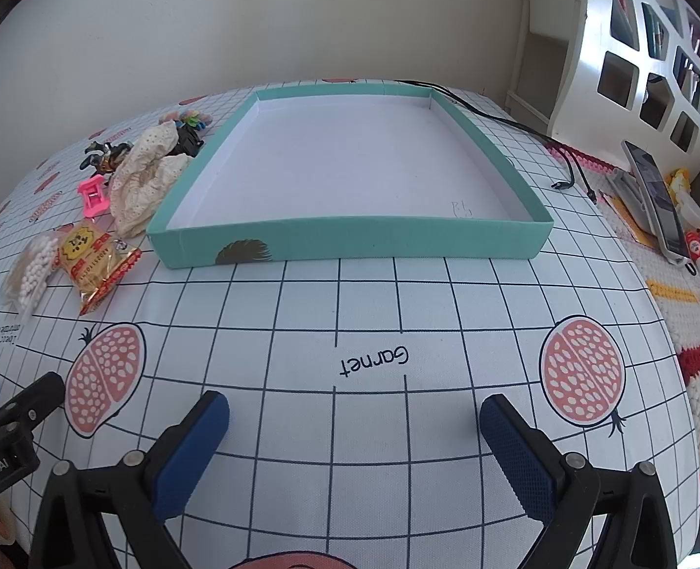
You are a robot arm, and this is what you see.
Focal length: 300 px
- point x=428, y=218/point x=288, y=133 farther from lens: point x=288, y=133
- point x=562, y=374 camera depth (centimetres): 12
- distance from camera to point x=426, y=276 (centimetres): 16
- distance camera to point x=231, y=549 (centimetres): 7
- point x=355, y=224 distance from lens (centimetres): 14
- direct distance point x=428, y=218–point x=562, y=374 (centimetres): 10
